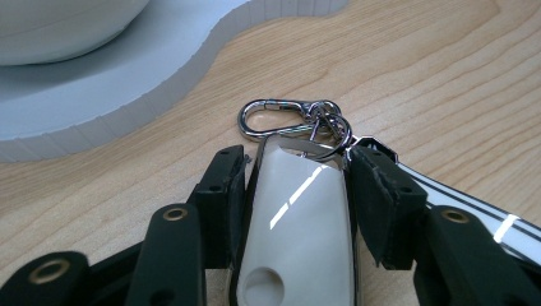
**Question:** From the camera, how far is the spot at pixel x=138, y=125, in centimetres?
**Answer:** The depth is 12.7 centimetres.

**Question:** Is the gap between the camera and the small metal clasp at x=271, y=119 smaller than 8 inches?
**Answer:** Yes.

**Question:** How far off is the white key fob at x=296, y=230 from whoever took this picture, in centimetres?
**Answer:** Around 8.0 centimetres.

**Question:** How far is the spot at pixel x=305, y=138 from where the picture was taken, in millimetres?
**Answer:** 112 millimetres or so.

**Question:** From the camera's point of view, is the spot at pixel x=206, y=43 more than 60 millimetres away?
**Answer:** Yes.

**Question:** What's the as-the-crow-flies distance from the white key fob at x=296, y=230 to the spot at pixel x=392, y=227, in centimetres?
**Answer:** ~2.6 centimetres

